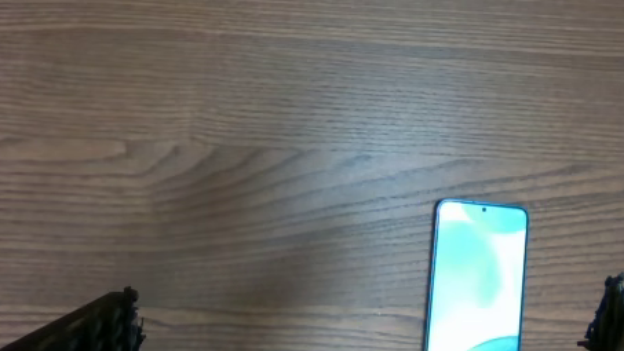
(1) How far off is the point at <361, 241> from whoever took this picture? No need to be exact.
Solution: 0.35 m.
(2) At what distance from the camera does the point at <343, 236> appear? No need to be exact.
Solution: 0.35 m.
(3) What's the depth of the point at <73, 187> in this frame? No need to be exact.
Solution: 0.35 m.
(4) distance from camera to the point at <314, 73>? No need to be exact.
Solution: 0.36 m.
